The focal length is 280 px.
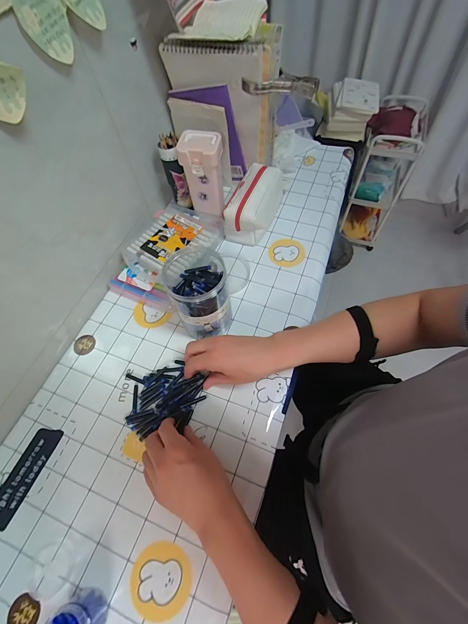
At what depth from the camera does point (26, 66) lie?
0.338 metres

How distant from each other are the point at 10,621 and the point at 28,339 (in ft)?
1.200

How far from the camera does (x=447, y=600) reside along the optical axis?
0.206 meters

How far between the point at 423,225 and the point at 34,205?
1.953m

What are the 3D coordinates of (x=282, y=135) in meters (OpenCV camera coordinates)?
(0.140, -0.504, 0.791)

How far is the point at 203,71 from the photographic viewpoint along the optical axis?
54.0 centimetres

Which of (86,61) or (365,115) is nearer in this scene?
(86,61)

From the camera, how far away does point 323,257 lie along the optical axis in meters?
0.623

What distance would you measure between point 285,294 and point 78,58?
1.610 ft

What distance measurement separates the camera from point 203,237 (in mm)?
591

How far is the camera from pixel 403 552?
256mm

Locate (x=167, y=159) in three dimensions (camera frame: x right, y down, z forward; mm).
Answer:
(-141, -323, 585)

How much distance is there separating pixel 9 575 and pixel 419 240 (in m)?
2.123

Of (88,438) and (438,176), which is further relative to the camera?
(438,176)

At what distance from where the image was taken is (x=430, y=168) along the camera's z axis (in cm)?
150.6

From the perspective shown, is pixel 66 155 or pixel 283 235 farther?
pixel 283 235

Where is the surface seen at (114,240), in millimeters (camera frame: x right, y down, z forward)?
(-251, -150, 579)

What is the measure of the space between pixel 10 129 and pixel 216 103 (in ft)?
1.280

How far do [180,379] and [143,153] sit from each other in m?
0.473

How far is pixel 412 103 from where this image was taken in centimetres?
128.1

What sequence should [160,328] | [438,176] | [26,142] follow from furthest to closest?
1. [438,176]
2. [160,328]
3. [26,142]

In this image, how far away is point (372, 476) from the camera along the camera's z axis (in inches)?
13.08

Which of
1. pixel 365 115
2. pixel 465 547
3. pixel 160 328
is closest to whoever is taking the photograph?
pixel 465 547
